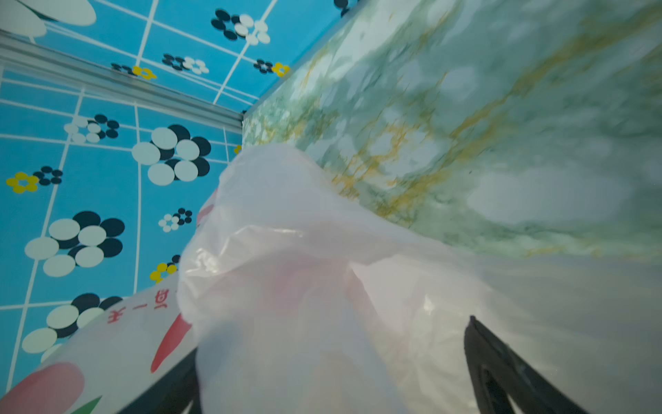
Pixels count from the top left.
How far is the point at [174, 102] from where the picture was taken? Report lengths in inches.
20.6 inches
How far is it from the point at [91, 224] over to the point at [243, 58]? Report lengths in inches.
16.1 inches
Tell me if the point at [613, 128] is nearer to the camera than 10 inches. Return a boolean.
true
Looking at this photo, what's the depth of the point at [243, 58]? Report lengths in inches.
16.9 inches
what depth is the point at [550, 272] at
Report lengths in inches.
5.9 inches
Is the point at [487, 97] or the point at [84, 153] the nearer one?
the point at [487, 97]
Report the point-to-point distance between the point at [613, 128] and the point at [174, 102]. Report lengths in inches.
27.4 inches
